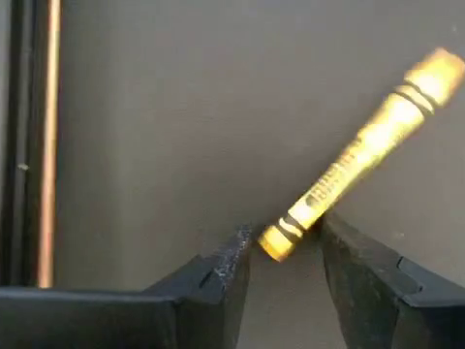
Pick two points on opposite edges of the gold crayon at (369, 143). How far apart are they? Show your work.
True span ≈ 9.2 cm
Edges: (264, 250), (457, 56)
Span in the image = √((457 − 264)² + (250 − 56)²) = 274 px
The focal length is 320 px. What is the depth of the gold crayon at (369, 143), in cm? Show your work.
Distance from the camera = focal length × true span ÷ span in the image = 320 × 9.2 ÷ 274 = 10.7 cm
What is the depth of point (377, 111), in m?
0.10
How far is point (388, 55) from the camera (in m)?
0.11
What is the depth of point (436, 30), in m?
0.11
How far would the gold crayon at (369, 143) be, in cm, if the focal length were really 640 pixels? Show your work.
Distance from the camera = focal length × true span ÷ span in the image = 640 × 9.2 ÷ 274 = 21.5 cm
